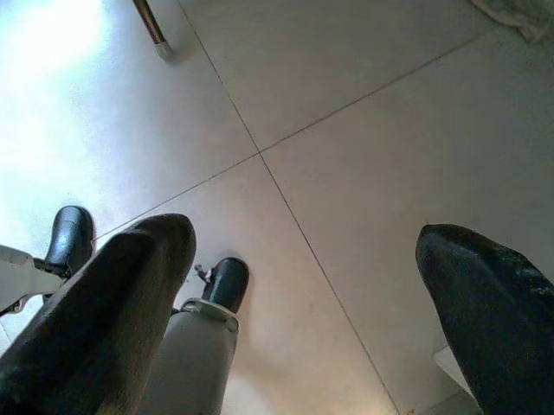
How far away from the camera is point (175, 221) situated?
9.0 centimetres

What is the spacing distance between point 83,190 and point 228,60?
0.36 metres

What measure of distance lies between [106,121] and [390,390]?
2.375 ft

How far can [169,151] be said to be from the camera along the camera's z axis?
64.3cm

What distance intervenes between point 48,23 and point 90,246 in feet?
1.38

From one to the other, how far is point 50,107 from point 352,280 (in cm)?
64.2

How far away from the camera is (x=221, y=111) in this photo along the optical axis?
64.6 cm

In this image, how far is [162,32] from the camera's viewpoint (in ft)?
2.11

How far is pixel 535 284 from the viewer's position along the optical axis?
64mm

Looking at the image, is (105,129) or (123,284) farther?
(105,129)

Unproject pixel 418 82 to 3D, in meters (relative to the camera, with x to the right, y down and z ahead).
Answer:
(0.268, -0.233, 0.665)

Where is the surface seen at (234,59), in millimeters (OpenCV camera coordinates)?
(-82, -270, 647)

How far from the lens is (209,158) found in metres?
0.65

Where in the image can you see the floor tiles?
(346, 104)

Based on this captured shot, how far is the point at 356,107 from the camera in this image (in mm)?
654

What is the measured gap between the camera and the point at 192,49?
64.5cm

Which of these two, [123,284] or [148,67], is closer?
[123,284]
